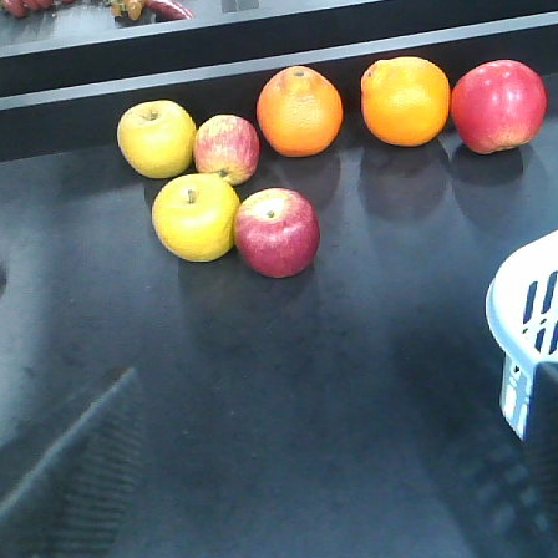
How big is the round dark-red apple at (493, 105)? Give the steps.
Physical size ≈ 9.3 cm
Edges: (451, 115), (546, 95)
Size in the image = sqrt((546 - 451)^2 + (115 - 95)^2) = 97 px
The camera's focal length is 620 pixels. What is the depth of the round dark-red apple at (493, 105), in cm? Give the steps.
Distance from the camera = focal length * physical size / size in the image = 620 * 9.3 / 97 = 59.4 cm
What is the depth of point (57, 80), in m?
0.759
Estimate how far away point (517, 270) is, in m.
0.377
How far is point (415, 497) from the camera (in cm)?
43.7
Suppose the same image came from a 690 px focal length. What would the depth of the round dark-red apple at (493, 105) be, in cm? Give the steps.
Distance from the camera = focal length * physical size / size in the image = 690 * 9.3 / 97 = 66.2 cm
